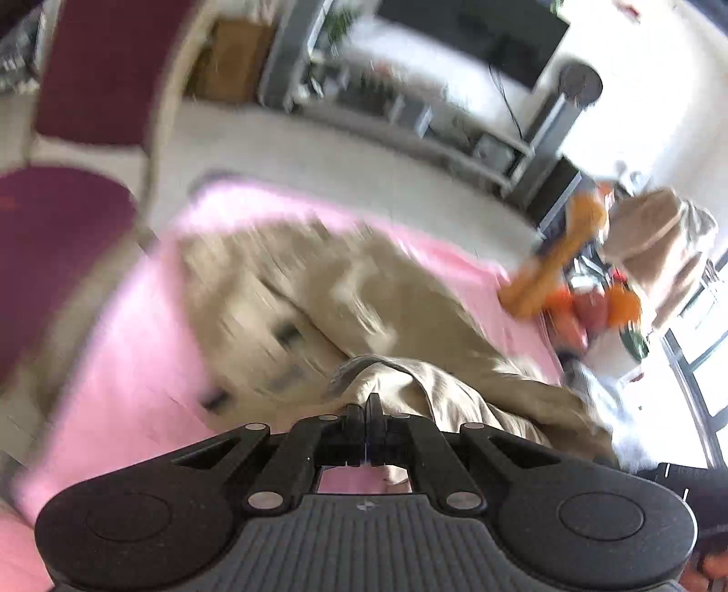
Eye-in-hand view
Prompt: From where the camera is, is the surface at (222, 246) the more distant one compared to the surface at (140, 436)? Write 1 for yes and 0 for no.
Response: 1

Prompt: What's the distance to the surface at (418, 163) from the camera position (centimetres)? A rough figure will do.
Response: 203

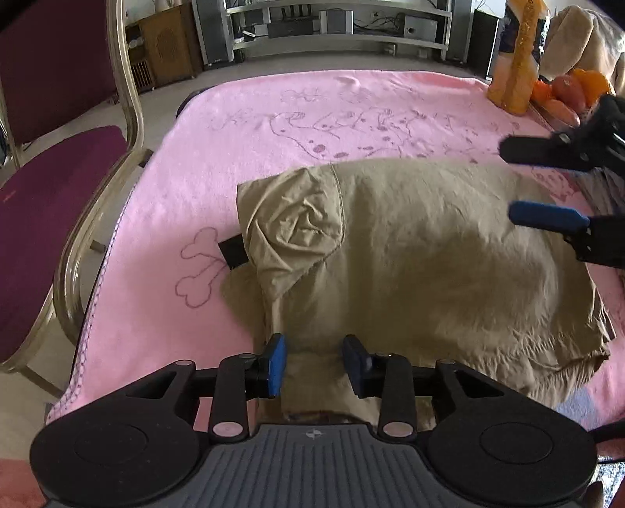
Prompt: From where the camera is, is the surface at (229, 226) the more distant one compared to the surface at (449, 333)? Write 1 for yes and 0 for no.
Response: 1

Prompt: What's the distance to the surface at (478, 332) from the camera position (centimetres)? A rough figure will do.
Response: 14

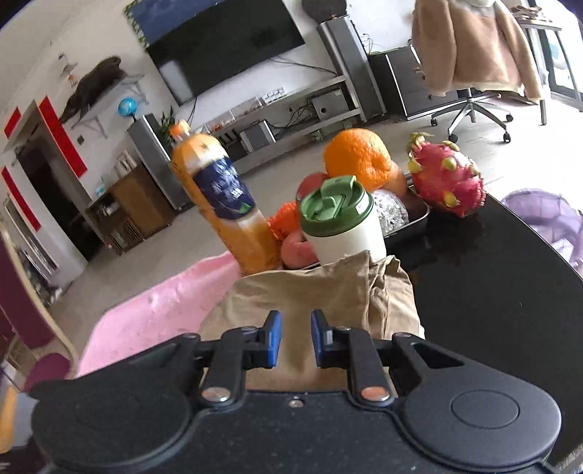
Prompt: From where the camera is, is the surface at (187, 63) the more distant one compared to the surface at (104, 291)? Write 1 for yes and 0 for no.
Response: 0

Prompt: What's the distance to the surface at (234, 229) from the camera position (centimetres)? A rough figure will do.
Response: 41

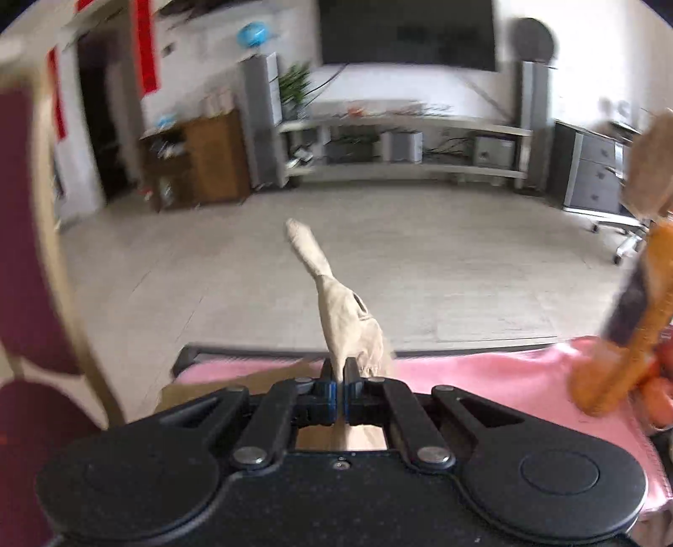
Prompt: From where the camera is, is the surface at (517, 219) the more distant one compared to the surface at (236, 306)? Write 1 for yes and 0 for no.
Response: 1

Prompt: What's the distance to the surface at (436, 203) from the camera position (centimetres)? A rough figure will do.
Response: 172

